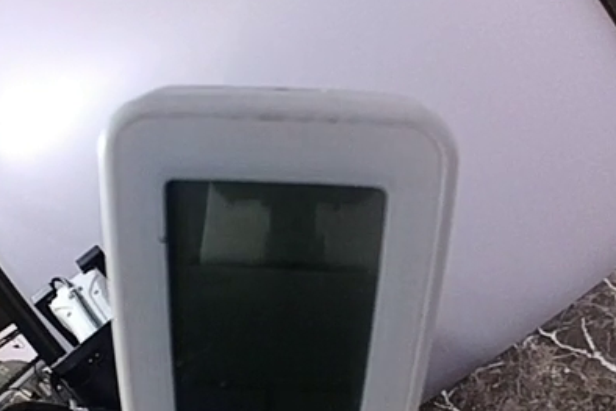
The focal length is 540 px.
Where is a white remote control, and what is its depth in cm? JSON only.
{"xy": [279, 218], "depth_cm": 5.6}
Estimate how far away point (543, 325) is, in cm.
66.0
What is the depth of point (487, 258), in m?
0.69
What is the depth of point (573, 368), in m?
0.54
